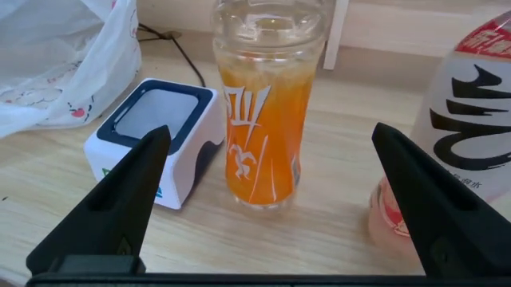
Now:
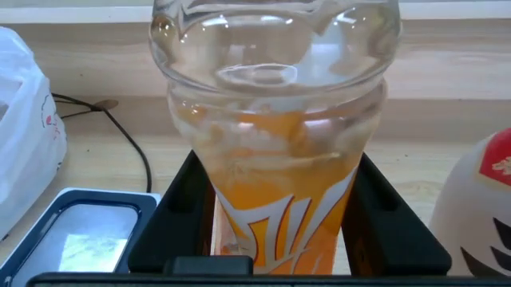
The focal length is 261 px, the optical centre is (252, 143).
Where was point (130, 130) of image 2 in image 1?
[190, 55]
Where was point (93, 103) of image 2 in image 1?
[161, 32]
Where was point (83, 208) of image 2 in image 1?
[159, 92]
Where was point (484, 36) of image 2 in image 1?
out of view
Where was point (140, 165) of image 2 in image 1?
[197, 81]
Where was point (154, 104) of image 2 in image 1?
[211, 38]
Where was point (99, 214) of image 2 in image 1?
[170, 97]
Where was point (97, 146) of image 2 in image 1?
[163, 65]
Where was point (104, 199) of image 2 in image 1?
[174, 88]
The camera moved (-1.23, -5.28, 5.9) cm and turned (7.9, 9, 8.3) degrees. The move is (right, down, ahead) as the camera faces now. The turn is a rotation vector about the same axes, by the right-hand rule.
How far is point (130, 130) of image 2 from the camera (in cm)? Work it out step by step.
Match in image 1: (190, 55)
Lens distortion: small
Corrected for the turn = (190, 55) rotated by (-7.9, -9, -8.3) degrees = (138, 103)
Disparity in y = 103 − 130 = -27 px
Pixels from centre = 103 − 143 = -40 px
Depth = (focal length × move down − pixels from centre × move ahead) ÷ disparity = (261 × (-5.28) − (-40) × 5.9) ÷ (-27) = (-1378.08 − (-236)) ÷ (-27) = -1142.08 ÷ (-27) = 42.3 cm
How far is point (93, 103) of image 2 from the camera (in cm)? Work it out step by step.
Match in image 1: (161, 32)
Lens distortion: small
Corrected for the turn = (161, 32) rotated by (-7.9, -9, -8.3) degrees = (104, 83)
Disparity in y = 83 − 103 = -20 px
Pixels from centre = 83 − 143 = -60 px
Depth = (focal length × move down − pixels from centre × move ahead) ÷ disparity = (261 × (-5.28) − (-60) × 5.9) ÷ (-20) = (-1378.08 − (-354)) ÷ (-20) = -1024.08 ÷ (-20) = 51.2 cm
